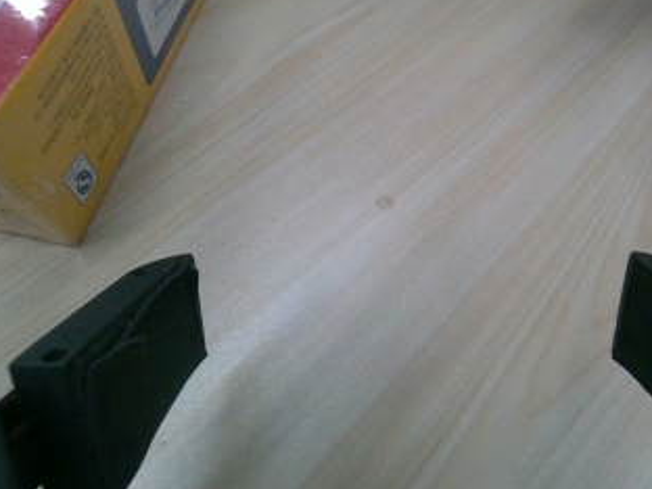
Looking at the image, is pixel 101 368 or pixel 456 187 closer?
pixel 101 368

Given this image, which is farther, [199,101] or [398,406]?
[199,101]

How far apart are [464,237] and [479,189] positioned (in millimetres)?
22

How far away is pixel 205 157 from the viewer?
16.5 cm

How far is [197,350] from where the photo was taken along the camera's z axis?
0.313 feet

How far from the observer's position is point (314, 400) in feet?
0.432

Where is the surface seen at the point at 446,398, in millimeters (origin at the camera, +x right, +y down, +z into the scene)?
(36, 46, 134)

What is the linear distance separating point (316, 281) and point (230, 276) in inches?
1.06

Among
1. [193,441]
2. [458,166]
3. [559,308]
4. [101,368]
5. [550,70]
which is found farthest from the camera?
[550,70]

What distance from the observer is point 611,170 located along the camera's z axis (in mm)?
173

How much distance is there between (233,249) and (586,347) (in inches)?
4.73

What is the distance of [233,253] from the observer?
0.150 metres

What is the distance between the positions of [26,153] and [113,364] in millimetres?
79

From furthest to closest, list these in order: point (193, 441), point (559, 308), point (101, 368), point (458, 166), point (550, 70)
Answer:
1. point (550, 70)
2. point (458, 166)
3. point (559, 308)
4. point (193, 441)
5. point (101, 368)

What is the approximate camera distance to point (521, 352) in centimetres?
14.1

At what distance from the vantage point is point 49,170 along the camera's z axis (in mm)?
128

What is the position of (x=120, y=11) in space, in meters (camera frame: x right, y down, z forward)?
(-0.063, -0.072, 0.144)

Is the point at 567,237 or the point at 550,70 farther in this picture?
the point at 550,70

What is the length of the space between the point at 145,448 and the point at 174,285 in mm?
27

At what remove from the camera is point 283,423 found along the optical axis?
0.423 feet

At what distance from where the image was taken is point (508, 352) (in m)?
0.140

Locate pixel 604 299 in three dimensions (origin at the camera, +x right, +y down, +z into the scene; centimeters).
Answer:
(9.7, 1.9, 14.9)

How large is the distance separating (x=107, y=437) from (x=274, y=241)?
9.2cm
